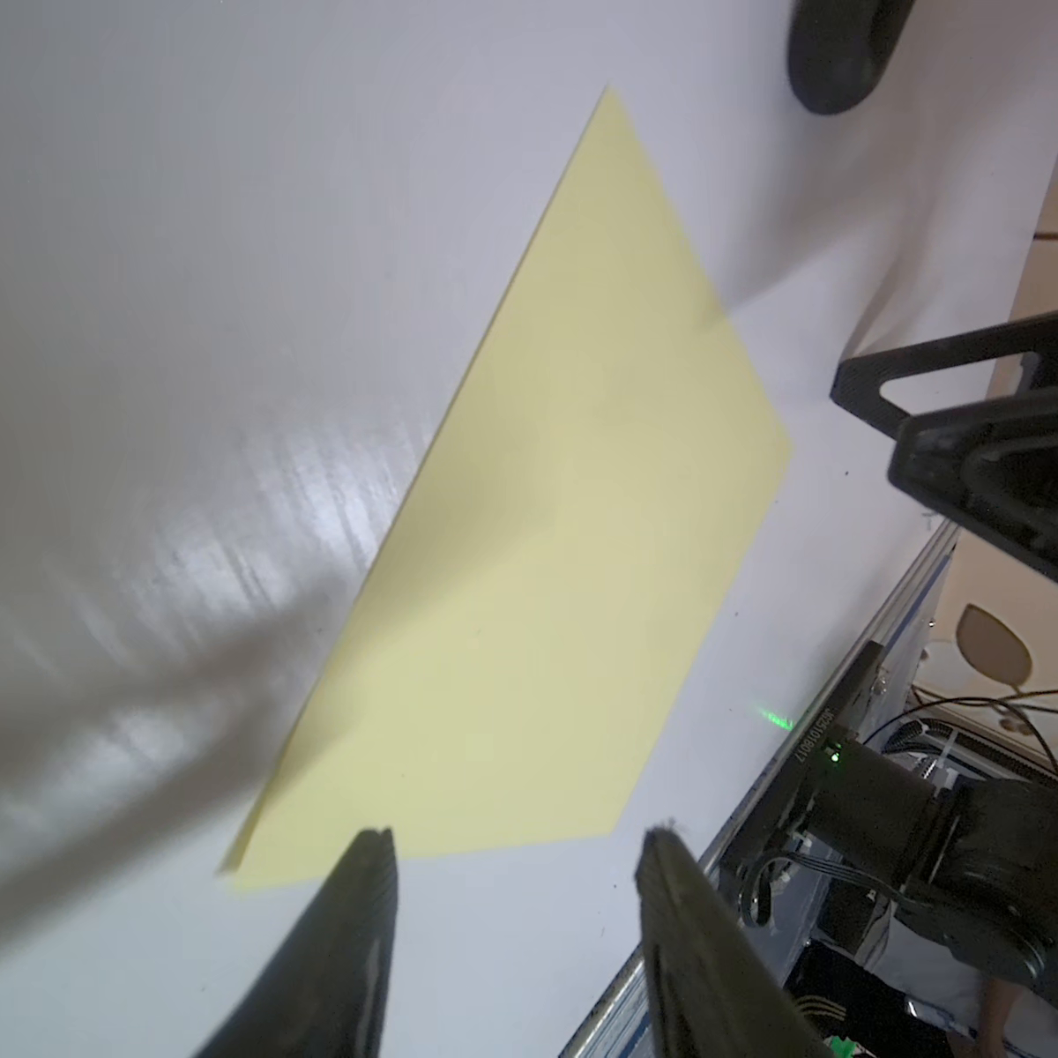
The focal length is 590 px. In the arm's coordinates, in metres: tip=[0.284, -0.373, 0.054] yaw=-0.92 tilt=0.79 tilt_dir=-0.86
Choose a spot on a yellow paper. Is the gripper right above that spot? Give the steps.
Yellow paper: pixel (595, 487)
Spot straight below the gripper: (391, 739)
Error right in the image ≈ 0.057 m
Error up in the image ≈ 0.037 m
Image right, in the arm's axes = (cos(yaw), sin(yaw)) = (cos(-0.92), sin(-0.92)) = (0.606, -0.796)
Image up, in the arm's axes = (-sin(yaw), cos(yaw)) = (0.796, 0.606)
Move = error right × image right + error up × image up = 0.057 × (0.606, -0.796) + 0.037 × (0.796, 0.606) = (0.064, -0.023) m
Target = tip + move = (0.284, -0.373) + (0.064, -0.023) = (0.348, -0.396) m
Distance to move = √(0.064² + (-0.023)²) = 0.068 m
Lined up (within 0.02 m)? 0.068 ≥ 0.02, so no
